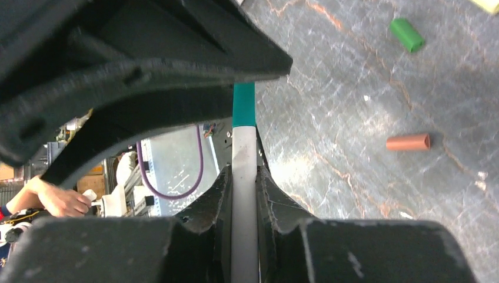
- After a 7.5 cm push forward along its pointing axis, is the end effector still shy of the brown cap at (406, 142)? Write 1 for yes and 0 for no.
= 0
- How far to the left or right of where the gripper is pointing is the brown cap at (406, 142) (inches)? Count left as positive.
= -5.2
